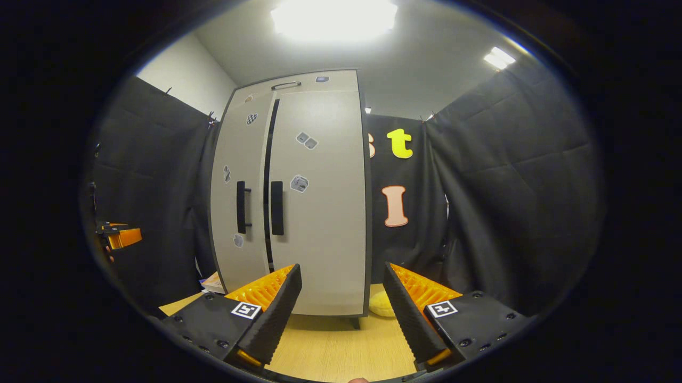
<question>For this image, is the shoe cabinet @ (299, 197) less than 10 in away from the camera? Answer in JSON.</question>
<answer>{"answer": false}</answer>
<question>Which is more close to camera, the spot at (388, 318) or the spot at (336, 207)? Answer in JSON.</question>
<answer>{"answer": "spot at (336, 207)"}</answer>
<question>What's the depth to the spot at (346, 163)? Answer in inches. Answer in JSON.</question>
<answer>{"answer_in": 16.8}</answer>
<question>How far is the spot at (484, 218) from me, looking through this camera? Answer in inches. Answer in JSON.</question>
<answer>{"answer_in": 25.6}</answer>
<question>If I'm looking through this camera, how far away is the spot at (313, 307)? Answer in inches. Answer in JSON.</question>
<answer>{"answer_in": 15.8}</answer>
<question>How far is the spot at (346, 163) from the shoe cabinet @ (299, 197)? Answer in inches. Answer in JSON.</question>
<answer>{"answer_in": 6.0}</answer>
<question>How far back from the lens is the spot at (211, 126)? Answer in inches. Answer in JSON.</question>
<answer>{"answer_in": 40.5}</answer>
